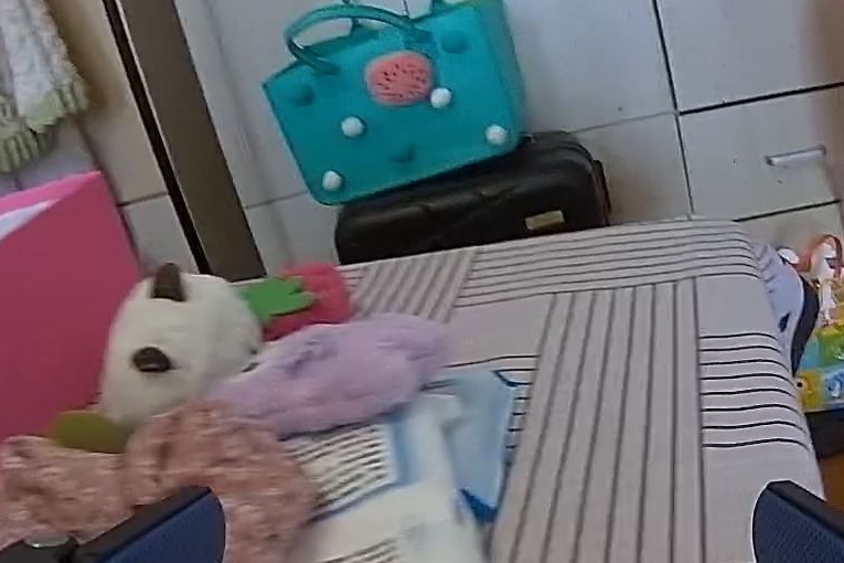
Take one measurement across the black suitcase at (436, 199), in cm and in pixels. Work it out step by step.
Actual size ≈ 35.3 cm
Edge pixels: (339, 214), (604, 175)
Size in pixels = √((604 − 339)² + (214 − 175)²) = 268 px
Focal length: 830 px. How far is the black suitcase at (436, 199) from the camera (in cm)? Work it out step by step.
Depth = focal length × actual size / size in pixels = 830 × 35.3 / 268 = 109.3 cm
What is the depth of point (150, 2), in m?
1.350
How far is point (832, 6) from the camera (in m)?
1.088
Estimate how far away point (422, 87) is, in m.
1.009
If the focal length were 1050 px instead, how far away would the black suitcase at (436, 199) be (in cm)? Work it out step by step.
Depth = focal length × actual size / size in pixels = 1050 × 35.3 / 268 = 138.3 cm
